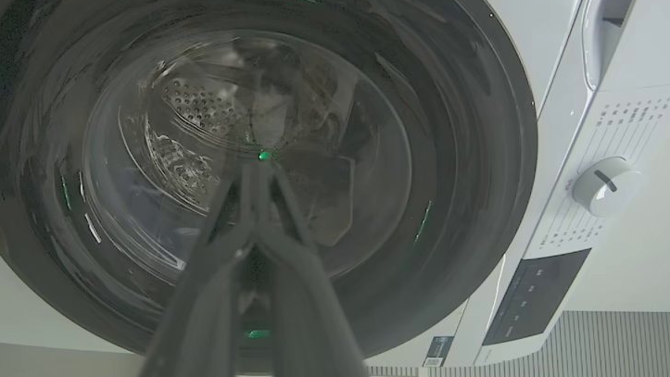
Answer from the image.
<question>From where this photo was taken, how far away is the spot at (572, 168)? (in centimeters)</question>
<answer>Close to 46.8 centimeters.</answer>
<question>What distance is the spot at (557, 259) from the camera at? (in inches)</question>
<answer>The camera is 22.2 inches from the spot at (557, 259).</answer>
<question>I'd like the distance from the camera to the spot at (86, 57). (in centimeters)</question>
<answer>32.4 centimeters.</answer>
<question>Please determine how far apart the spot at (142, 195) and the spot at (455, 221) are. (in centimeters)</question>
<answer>roughly 31.5 centimeters</answer>
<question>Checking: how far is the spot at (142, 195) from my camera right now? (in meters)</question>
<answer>Depth: 0.468 meters.</answer>
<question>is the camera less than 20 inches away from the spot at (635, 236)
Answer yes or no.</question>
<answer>No</answer>
